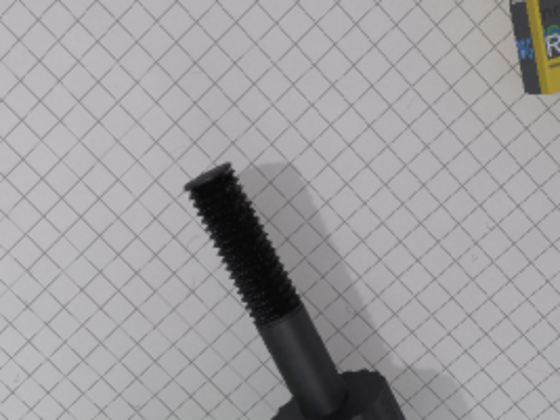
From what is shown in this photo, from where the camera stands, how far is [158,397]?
26.3 centimetres

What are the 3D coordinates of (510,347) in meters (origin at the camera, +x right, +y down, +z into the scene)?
(0.072, 0.044, 0.269)

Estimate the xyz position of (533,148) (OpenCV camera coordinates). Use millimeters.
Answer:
(75, -18, 260)

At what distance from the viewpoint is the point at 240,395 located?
0.265 meters

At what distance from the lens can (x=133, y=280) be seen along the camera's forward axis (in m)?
0.256

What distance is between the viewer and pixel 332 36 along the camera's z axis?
0.822 ft

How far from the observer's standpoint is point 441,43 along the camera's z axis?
0.831 feet

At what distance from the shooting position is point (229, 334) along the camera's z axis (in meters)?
0.261

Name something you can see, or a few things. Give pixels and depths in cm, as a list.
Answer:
- bolt (328, 408): 23.9 cm

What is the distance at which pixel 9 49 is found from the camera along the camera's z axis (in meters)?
0.244

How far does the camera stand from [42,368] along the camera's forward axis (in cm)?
25.8
